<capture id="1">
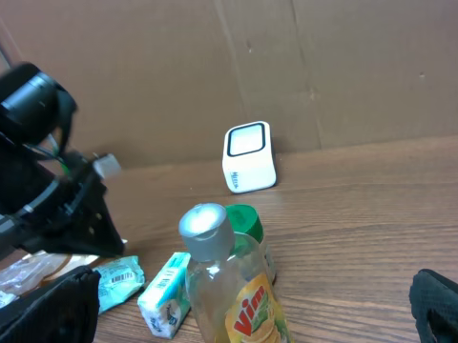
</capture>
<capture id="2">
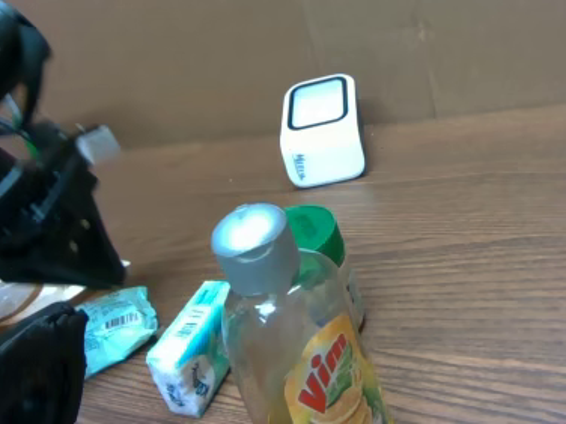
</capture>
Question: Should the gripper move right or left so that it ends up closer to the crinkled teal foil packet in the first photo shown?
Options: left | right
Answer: left

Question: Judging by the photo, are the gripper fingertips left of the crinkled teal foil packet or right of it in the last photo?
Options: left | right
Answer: right

